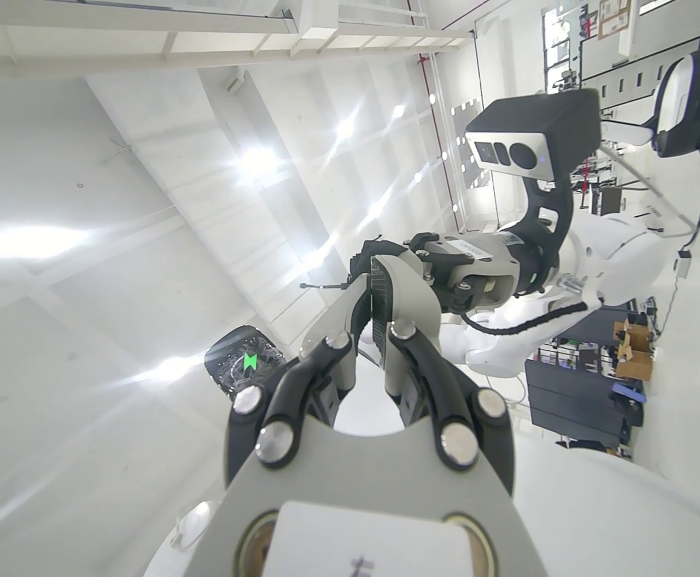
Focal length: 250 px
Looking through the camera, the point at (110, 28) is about 1.47 meters away.
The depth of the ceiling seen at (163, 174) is 2.14 meters.
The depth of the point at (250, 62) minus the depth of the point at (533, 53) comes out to -2.21 meters.
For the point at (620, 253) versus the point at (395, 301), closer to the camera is the point at (395, 301).
